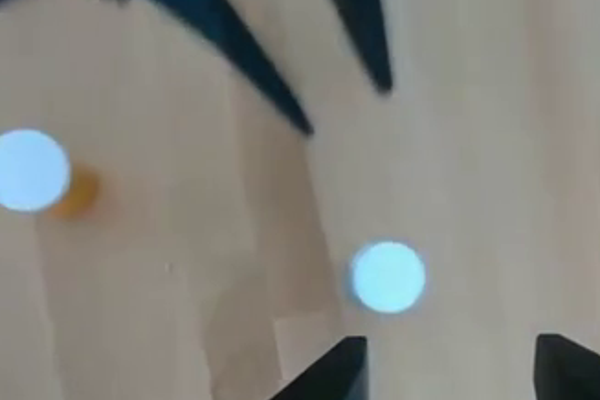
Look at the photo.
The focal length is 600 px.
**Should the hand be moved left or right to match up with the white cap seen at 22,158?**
Left

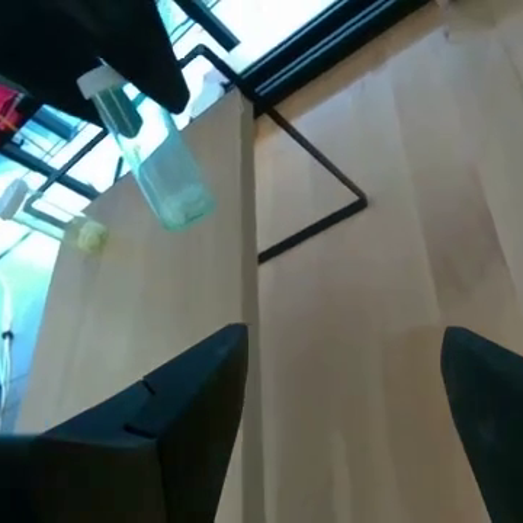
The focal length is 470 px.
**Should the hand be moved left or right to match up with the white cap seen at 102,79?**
Left

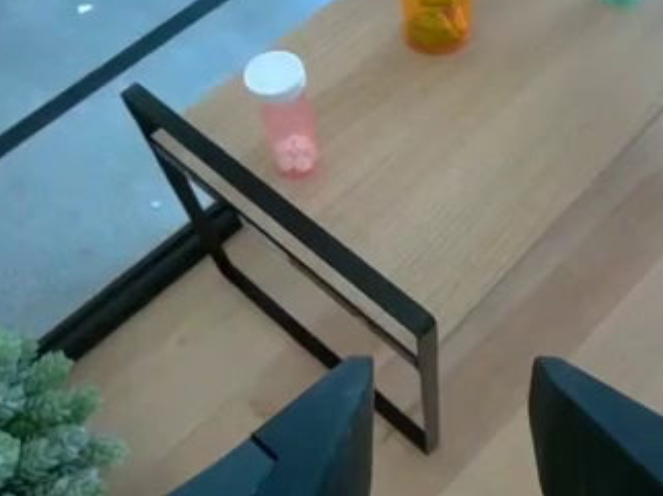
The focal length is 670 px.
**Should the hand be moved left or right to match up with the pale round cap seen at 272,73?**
Left

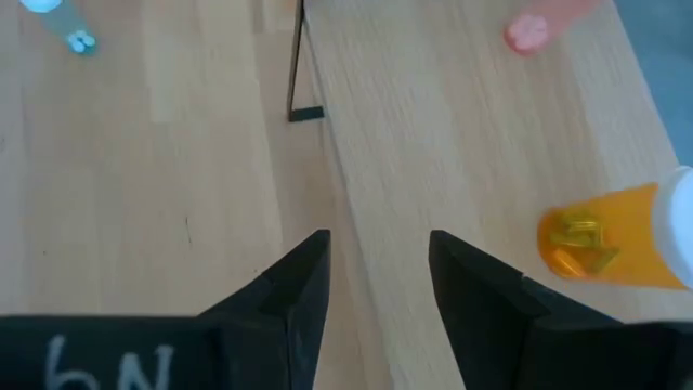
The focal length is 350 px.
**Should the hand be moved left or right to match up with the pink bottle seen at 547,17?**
Right

